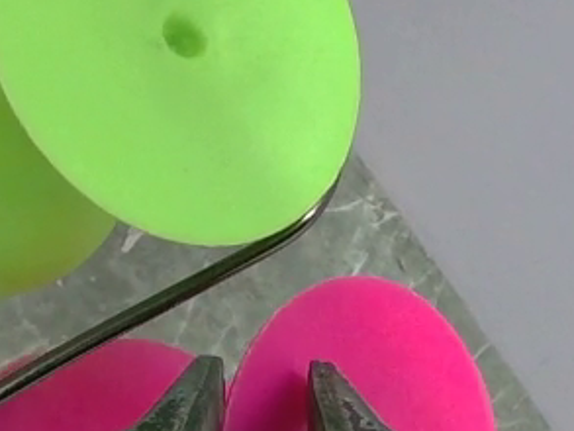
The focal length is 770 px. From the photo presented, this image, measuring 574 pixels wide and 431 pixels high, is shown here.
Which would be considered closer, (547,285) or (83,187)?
(83,187)

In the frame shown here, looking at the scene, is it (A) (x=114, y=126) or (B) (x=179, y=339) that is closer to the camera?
(A) (x=114, y=126)

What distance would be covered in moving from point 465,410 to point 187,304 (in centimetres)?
38.2

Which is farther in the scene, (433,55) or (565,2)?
(433,55)

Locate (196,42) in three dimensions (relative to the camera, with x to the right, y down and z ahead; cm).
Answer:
(-1.6, -3.0, 13.6)

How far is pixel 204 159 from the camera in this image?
132 millimetres

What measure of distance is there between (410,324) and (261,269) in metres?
0.421

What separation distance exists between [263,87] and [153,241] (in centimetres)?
39.1

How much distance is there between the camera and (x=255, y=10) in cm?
14.5

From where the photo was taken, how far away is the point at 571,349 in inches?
27.76

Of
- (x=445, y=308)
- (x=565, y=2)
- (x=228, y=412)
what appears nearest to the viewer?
(x=228, y=412)

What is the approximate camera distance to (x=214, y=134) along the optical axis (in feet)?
0.440

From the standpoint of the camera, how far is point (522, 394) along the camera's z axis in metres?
0.782

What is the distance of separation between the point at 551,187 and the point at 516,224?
0.186ft

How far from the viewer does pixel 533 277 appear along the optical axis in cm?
66.3

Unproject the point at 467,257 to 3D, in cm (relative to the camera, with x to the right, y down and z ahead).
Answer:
(16.2, 3.9, 69.3)

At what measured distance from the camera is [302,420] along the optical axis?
143 mm

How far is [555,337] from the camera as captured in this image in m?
0.704

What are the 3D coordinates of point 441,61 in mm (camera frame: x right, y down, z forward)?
(110, -108, 556)

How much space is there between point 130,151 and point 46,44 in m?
0.020

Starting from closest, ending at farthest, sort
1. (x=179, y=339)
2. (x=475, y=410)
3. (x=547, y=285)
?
(x=475, y=410) → (x=179, y=339) → (x=547, y=285)

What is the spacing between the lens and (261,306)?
575mm

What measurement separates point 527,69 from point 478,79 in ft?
0.123
